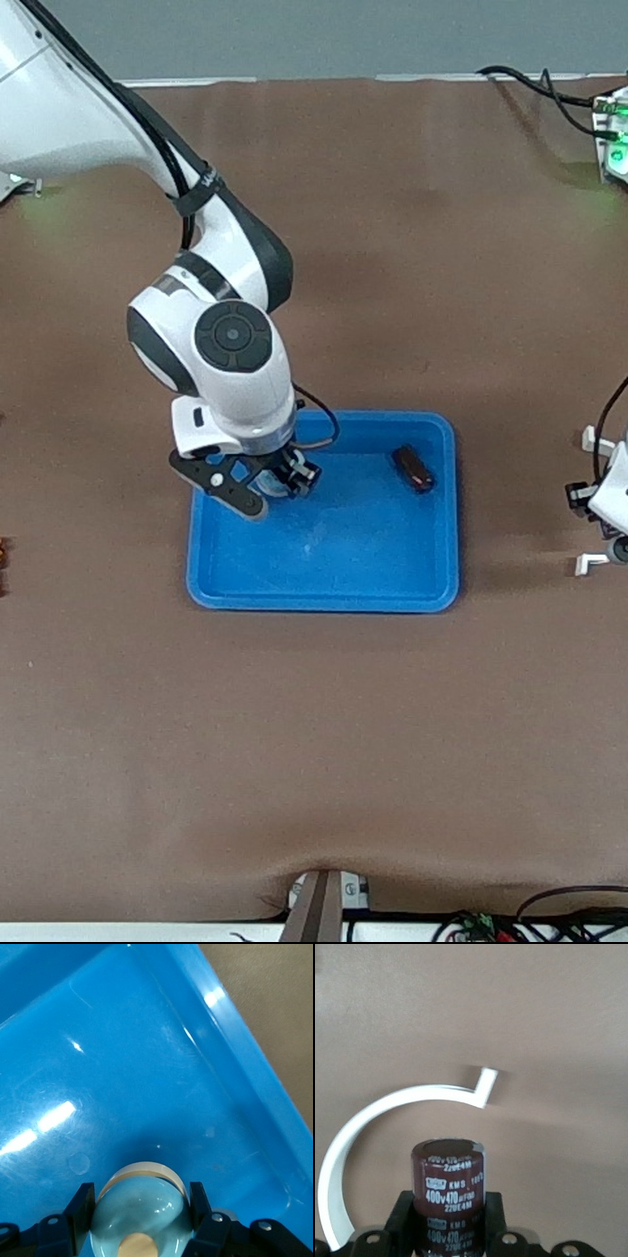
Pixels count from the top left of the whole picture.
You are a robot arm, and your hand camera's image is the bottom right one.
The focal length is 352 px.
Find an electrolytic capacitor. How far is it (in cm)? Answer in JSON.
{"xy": [448, 1201], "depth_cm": 12.9}
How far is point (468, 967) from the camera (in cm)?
23.0
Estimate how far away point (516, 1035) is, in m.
0.236
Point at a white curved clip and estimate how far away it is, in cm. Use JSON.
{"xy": [338, 1151], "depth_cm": 23.1}
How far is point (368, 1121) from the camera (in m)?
0.229
